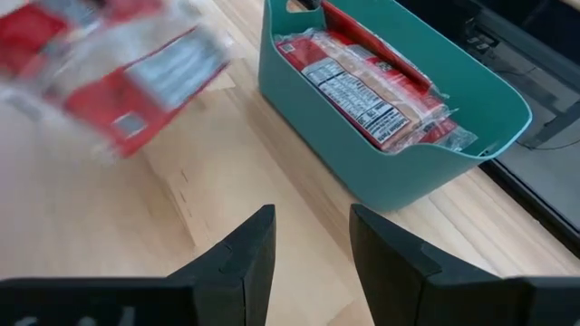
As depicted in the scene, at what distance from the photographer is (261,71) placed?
0.34 meters

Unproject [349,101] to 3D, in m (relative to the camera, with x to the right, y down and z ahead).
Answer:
(0.059, -0.060, 0.278)

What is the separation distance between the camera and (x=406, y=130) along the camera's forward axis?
26.7 cm

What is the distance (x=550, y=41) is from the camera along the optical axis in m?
2.09

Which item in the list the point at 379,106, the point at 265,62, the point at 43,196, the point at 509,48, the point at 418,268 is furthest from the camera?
the point at 509,48

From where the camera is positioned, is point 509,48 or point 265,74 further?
point 509,48

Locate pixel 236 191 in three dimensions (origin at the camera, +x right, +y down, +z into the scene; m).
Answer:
(-0.048, 0.025, 0.277)

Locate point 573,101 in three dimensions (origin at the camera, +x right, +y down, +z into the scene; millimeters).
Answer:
(2183, -479, 2221)

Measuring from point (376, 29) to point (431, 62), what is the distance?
0.292 feet

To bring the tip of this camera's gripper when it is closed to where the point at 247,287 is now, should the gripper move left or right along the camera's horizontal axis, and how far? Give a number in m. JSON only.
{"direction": "left", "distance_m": 0.019}

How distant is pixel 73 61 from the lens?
6.84 inches

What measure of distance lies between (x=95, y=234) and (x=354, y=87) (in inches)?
10.06

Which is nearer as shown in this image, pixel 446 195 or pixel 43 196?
pixel 43 196

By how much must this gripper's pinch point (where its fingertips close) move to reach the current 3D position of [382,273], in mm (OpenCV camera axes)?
(15, 11, -32)

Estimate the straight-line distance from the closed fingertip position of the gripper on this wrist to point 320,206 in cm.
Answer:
18.8

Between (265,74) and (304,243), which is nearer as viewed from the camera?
(304,243)

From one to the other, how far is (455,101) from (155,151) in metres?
0.34

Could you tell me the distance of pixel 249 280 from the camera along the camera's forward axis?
0.200 ft

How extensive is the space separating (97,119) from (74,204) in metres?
0.09

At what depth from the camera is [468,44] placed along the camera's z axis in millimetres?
2547

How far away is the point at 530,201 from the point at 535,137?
252.8 cm

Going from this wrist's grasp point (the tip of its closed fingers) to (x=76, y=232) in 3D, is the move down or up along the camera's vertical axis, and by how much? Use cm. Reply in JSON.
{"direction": "down", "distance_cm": 3.2}

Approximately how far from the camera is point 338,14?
353 mm

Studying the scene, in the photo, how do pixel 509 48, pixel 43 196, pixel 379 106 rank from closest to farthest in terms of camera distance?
pixel 43 196 → pixel 379 106 → pixel 509 48

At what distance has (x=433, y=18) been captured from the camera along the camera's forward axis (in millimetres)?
2116

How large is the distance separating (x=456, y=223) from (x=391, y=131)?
0.15 m

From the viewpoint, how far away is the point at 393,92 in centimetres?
28.5
